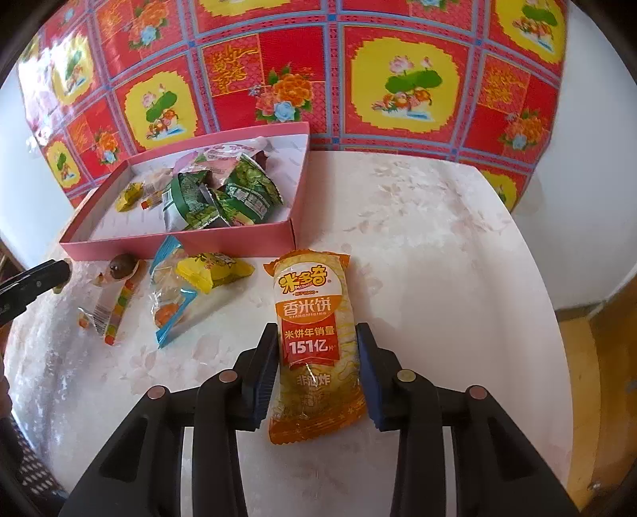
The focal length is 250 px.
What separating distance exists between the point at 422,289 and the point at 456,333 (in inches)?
1.39

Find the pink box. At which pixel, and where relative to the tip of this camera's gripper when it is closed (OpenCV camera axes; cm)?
[225, 244], offset (-6.2, -5.1, 2.1)

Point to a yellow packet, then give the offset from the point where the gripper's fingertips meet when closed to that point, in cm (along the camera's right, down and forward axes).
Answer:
(211, 271), offset (-6.2, -3.4, -0.2)

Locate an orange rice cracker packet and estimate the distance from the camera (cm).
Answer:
[311, 286], 11.9 cm

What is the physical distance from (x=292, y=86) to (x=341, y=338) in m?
0.244

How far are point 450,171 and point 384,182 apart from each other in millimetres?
92

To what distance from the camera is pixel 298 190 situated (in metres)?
0.159

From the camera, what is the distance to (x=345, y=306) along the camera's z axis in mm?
117

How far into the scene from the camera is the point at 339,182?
21.5 cm

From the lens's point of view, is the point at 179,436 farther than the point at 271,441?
No

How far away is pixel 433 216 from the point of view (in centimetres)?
17.8

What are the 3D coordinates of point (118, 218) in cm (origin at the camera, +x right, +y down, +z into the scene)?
(-23.8, -5.7, 21.2)

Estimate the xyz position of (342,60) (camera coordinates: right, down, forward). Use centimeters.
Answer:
(2.3, -20.2, 17.6)

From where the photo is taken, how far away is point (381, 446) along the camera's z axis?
0.296 ft

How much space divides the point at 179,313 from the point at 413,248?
0.155m

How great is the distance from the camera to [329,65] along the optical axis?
182 millimetres

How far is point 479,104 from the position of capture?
0.593 feet

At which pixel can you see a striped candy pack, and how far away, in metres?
(116, 310), 0.133 metres

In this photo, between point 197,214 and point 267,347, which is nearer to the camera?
point 267,347

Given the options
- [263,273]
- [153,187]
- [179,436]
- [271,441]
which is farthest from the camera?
[153,187]

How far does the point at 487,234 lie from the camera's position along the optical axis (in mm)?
167
